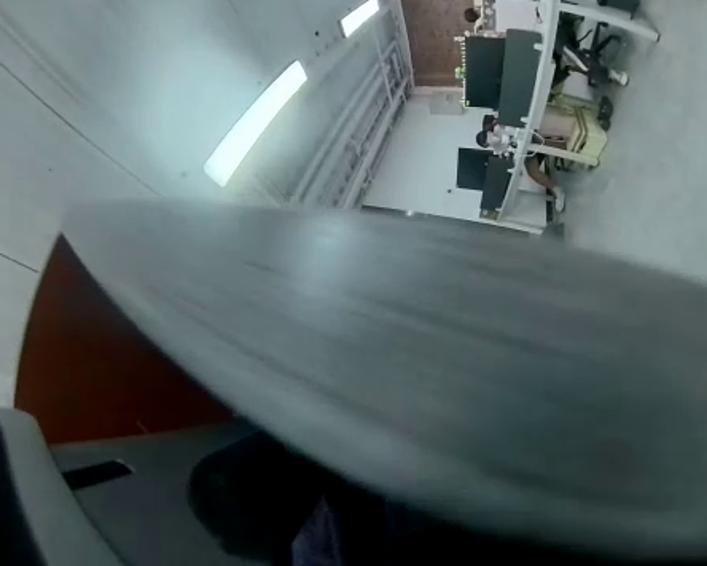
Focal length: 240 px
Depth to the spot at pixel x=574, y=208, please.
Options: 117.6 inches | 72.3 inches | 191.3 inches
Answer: 72.3 inches
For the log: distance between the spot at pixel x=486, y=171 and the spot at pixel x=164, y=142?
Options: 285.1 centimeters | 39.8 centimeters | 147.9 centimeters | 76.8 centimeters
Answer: 285.1 centimeters
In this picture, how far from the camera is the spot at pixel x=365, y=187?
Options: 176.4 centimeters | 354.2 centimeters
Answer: 354.2 centimeters
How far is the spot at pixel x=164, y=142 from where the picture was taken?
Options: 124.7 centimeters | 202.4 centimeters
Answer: 124.7 centimeters
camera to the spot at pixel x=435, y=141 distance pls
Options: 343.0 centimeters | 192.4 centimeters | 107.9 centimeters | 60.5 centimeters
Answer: 343.0 centimeters
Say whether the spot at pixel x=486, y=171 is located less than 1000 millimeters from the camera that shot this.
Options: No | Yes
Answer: No
